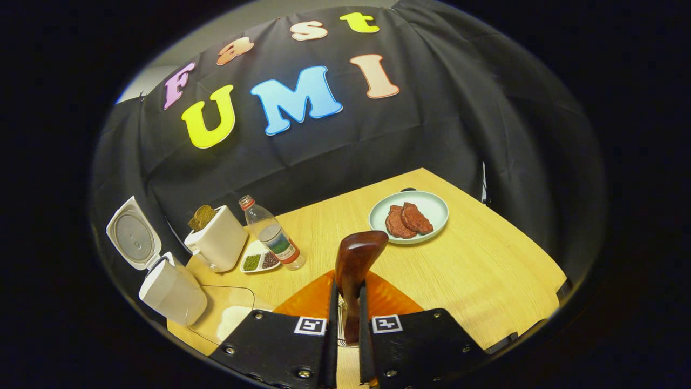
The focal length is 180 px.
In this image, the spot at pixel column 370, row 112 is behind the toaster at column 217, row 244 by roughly 0.27m.
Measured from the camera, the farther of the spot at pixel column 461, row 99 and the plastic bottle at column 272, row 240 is the spot at pixel column 461, row 99.
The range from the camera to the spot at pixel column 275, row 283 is 0.35m.
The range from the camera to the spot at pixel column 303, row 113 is 0.66m.
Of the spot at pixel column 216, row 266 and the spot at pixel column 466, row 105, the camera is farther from the spot at pixel column 466, row 105.
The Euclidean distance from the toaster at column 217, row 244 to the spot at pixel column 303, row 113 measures 0.67m.
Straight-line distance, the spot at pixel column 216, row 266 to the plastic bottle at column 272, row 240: 0.30m.
